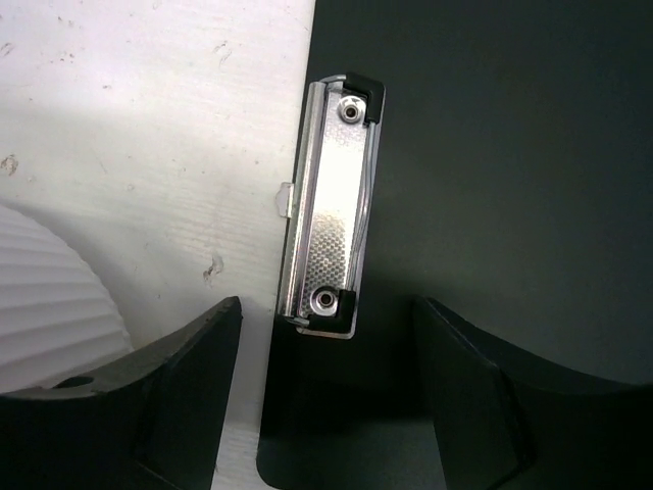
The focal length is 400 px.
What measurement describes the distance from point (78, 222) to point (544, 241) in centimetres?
18.1

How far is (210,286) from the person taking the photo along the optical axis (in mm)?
153

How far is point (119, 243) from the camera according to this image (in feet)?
0.501

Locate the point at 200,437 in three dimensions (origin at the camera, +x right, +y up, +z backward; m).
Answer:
(-0.034, -0.049, -0.104)

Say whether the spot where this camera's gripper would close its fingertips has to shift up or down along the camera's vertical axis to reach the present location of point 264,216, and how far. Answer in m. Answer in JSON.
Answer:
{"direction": "up", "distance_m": 0.035}

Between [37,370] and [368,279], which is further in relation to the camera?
[368,279]

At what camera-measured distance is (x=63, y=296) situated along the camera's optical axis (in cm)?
10.5

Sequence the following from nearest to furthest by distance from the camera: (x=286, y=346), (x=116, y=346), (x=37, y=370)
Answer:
(x=37, y=370) → (x=116, y=346) → (x=286, y=346)

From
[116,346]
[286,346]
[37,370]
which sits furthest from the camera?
[286,346]

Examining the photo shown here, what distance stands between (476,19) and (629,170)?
8.5cm

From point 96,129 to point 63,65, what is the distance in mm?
29

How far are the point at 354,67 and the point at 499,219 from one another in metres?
0.082

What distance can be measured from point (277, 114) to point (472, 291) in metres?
0.102

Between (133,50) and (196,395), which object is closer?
(196,395)

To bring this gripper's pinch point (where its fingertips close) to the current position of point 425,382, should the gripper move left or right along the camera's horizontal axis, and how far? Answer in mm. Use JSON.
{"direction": "right", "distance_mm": 33}

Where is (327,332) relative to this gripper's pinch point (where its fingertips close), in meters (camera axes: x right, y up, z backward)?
(0.000, -0.008, -0.001)

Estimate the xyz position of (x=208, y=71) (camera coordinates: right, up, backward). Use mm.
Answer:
(-49, 69, -157)

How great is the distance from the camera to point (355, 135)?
155mm

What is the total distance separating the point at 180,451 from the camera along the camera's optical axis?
0.091 m

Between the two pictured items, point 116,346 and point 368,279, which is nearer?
point 116,346

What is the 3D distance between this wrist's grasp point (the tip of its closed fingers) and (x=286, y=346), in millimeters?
21

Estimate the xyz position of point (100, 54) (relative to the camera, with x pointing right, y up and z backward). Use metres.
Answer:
(-0.092, 0.076, -0.157)

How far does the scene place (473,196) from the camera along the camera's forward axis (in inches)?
6.14

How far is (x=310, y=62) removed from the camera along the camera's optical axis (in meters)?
0.157

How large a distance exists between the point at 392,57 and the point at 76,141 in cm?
12.8

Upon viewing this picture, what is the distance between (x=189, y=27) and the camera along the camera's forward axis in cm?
15.8

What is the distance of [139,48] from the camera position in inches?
6.20
